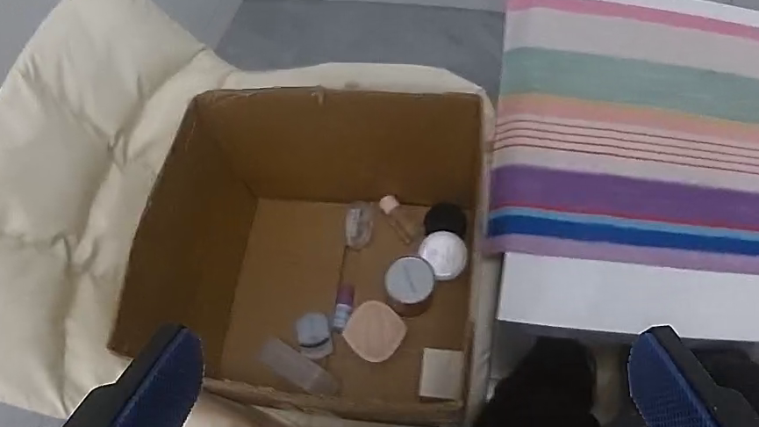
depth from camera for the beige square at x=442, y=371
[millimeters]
510 mm
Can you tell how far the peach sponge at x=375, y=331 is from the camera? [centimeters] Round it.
56 cm
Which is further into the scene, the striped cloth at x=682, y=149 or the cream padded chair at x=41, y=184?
The striped cloth
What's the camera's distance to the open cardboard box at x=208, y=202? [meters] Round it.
0.56 m
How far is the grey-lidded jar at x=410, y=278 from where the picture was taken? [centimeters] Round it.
55 cm
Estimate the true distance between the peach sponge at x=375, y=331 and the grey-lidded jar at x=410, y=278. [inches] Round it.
3 in
